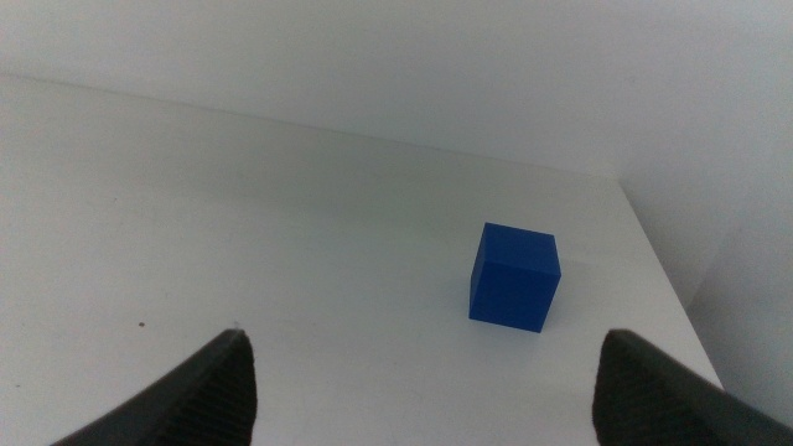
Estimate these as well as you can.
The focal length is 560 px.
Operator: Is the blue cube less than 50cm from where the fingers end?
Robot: yes
